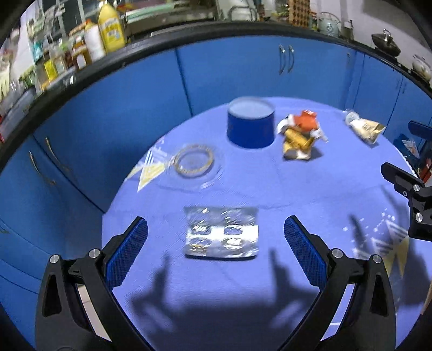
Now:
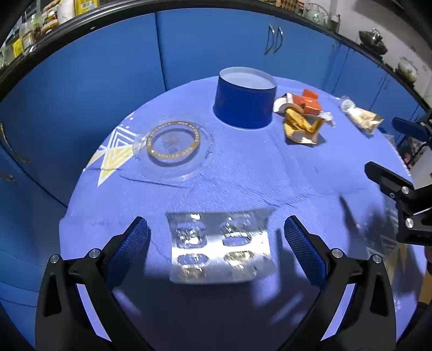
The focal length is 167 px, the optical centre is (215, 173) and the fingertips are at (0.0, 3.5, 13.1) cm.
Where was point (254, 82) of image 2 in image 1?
[256, 110]
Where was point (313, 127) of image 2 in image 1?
[307, 143]
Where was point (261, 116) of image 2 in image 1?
[263, 138]
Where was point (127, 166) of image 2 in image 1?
[160, 178]
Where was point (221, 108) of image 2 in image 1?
[231, 134]
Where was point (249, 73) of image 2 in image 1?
[253, 102]
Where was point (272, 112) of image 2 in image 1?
[274, 133]
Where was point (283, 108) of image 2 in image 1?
[284, 129]
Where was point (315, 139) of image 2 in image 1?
[309, 154]
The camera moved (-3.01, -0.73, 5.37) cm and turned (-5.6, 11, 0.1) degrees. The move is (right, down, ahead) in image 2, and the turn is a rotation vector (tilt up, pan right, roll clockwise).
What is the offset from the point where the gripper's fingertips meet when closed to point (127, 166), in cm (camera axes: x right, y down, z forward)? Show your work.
Match in image 1: (160, 178)
Lens distortion: too large to triangulate
Depth ≈ 15.1 cm
Right of the camera ≈ -8.8 cm
Down from the camera ≈ -0.7 cm
From the fingertips = (right, down, depth) - fingertips = (-8.8, -0.7, 15.1) - (0.0, 3.5, 13.1) = (-8.8, -4.2, 2.0) cm
Between the fingers? no
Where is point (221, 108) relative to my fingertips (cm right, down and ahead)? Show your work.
Match in image 1: (231, 134)
Lens distortion: small
With the camera's turn undone = (231, 134) rotated by (5.6, -11, -0.1) degrees = (199, 116)
Shift in x = 199 - 221 = -22 px
Pixels from centre = 199 - 215 = -16 px
Depth = (focal length × move right - pixels from centre × move ahead) / shift = (167 × (-3.01) - (-16) × 5.37) / (-22) = (-502.67 - (-85.92)) / (-22) = -416.75 / (-22) = 18.9 cm
Right of the camera ≈ 0.8 cm
Down from the camera ≈ -7.8 cm
From the fingertips = (right, down, depth) - fingertips = (0.8, -7.8, 18.9) - (0.0, 3.5, 13.1) = (0.8, -11.3, 5.8) cm
Between the fingers? no
